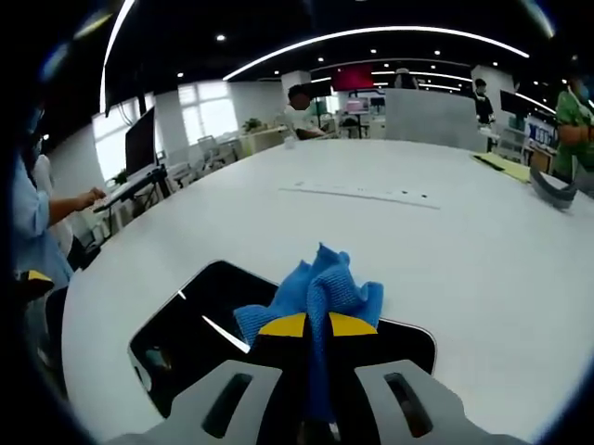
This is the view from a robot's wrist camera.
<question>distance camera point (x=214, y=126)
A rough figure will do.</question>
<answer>421 cm</answer>
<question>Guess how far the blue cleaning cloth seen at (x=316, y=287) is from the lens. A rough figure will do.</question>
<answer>12 cm</answer>
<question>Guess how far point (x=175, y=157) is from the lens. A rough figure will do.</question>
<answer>356 cm</answer>
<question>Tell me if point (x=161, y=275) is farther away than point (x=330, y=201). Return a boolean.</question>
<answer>false</answer>
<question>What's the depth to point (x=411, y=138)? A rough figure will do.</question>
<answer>74 cm</answer>
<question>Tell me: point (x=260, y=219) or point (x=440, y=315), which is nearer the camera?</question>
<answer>point (x=440, y=315)</answer>
